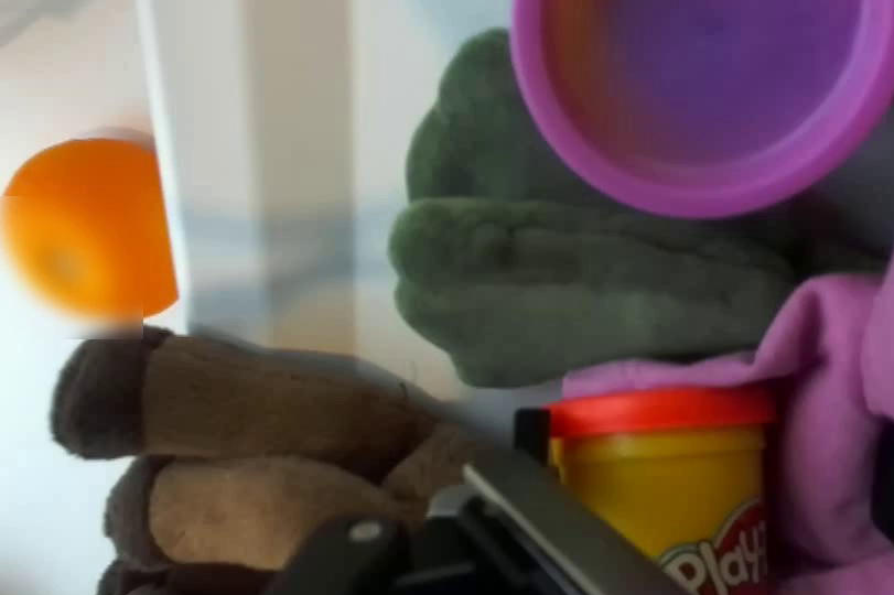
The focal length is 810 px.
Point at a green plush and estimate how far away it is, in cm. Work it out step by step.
Location: (547, 287)
Opposite edges: (592, 211), (592, 364)
Size in the image = 364 − 211 = 153 px
Actual size ≈ 3.0 cm
Distance = focal length × actual size ÷ size in the image = 810 × 3.0 ÷ 153 = 15.9 cm
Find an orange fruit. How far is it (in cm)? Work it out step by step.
Location: (86, 245)
Opposite edges: (70, 142), (97, 316)
Size in the image = √((97 − 70)² + (316 − 142)²) = 176 px
Actual size ≈ 7.0 cm
Distance = focal length × actual size ÷ size in the image = 810 × 7.0 ÷ 176 = 32.2 cm
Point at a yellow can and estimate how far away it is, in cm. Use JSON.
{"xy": [659, 449], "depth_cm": 14.4}
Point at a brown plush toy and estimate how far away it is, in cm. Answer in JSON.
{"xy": [278, 446], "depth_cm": 19.1}
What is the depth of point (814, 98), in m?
0.111
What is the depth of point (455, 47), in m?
0.163
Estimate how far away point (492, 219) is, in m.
0.155
